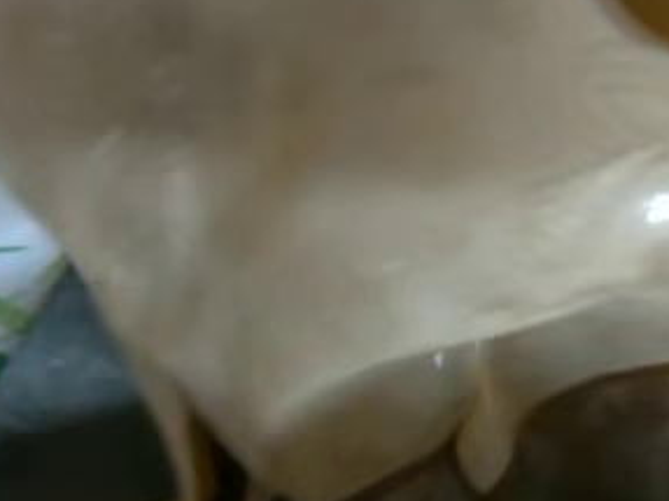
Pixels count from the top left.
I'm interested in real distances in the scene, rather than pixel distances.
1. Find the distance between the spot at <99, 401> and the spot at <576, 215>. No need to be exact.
Measured point to point, the spot at <99, 401> and the spot at <576, 215> are 2 in apart.
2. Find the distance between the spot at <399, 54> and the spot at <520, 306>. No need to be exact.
Measured point to point, the spot at <399, 54> and the spot at <520, 306> are 1 in apart.
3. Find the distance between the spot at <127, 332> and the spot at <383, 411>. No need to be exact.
Measured point to point, the spot at <127, 332> and the spot at <383, 411> are 1 in apart.
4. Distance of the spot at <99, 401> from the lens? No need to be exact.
The estimated depth of the spot at <99, 401> from the camera is 3 in.
